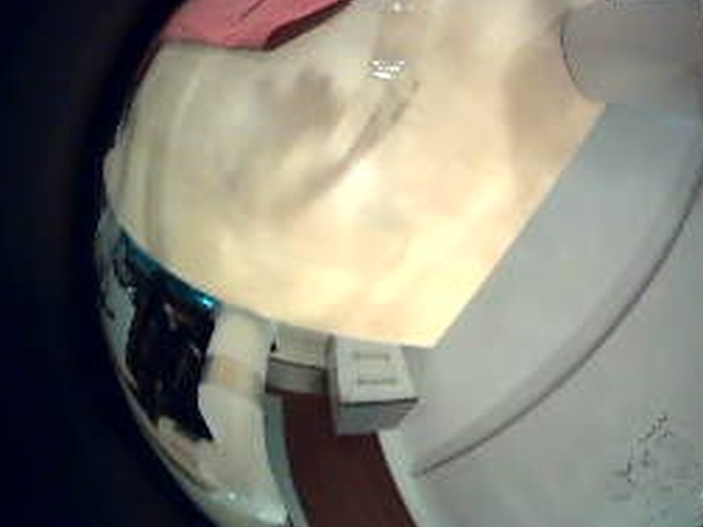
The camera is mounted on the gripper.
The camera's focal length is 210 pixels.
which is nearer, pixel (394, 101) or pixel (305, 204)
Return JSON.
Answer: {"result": "pixel (394, 101)"}
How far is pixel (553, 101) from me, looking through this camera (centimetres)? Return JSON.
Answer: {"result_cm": 13.5}
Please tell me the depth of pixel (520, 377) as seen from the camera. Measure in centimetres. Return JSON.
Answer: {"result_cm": 54.1}
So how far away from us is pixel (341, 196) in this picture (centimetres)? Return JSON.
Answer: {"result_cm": 23.9}
